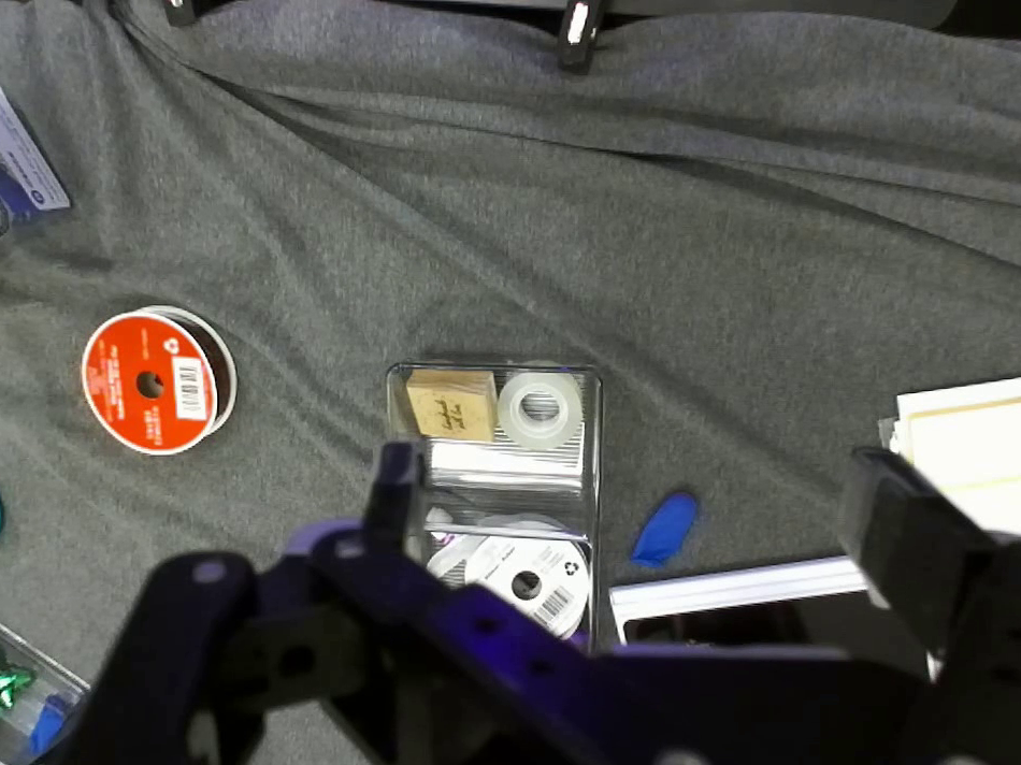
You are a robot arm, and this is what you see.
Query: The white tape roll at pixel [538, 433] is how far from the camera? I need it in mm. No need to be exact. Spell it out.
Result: Five hundred eleven millimetres.
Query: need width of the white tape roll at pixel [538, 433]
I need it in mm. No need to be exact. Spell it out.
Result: Fifty-three millimetres.
